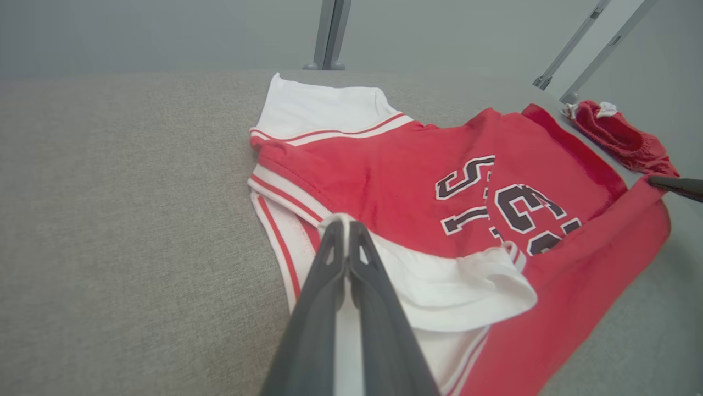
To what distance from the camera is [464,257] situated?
17.3 cm

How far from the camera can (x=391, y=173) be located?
207 mm

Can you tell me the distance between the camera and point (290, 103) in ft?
0.802

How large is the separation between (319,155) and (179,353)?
0.463ft

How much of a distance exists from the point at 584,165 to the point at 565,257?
0.640 ft

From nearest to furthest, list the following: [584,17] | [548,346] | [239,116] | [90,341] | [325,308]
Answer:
[325,308], [90,341], [548,346], [239,116], [584,17]

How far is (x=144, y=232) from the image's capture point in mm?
142

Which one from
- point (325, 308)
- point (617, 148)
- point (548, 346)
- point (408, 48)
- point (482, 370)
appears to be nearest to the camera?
point (325, 308)

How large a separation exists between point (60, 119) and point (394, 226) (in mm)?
246

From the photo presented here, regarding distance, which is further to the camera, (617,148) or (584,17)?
(584,17)

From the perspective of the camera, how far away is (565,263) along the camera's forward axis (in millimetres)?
184

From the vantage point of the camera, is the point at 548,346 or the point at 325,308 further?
the point at 548,346

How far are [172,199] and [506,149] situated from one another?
298 mm

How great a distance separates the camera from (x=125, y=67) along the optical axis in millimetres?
424

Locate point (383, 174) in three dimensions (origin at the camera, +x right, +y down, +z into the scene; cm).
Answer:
(2.4, -2.9, 20.4)

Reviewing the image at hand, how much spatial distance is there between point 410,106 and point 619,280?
9.78 inches

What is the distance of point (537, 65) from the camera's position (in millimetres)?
947

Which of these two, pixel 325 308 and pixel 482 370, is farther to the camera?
pixel 482 370

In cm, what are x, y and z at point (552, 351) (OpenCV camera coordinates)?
(12.4, 8.6, 16.1)

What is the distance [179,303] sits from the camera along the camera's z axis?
12.6cm

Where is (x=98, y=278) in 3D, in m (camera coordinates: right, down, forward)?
(-0.121, 0.032, 0.124)

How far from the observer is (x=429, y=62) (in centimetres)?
74.4

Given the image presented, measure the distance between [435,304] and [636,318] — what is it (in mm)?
212
